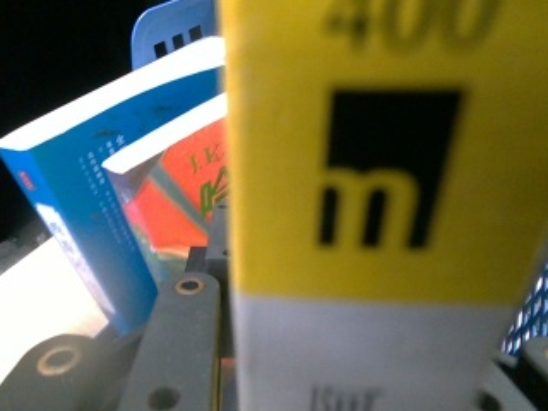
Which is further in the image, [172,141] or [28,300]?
[28,300]

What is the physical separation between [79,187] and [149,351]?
145 millimetres

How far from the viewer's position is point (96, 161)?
0.612 ft

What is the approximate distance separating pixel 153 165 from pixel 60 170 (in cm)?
5.9

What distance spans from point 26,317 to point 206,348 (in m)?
0.424

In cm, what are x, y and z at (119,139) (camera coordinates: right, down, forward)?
(-8.4, -3.6, 19.5)

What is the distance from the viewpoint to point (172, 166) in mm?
153

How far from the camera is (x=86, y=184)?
0.604 ft

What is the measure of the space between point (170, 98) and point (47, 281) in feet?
1.112

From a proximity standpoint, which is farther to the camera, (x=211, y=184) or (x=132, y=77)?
(x=132, y=77)

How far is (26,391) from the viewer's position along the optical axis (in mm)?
57

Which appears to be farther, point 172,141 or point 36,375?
point 172,141

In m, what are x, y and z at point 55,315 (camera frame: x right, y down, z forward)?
(-0.239, 0.121, 0.385)

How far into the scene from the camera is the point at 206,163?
0.165 metres

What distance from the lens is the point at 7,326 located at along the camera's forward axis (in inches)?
14.92

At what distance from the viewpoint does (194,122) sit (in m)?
0.162

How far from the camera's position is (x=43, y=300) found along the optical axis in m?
0.403
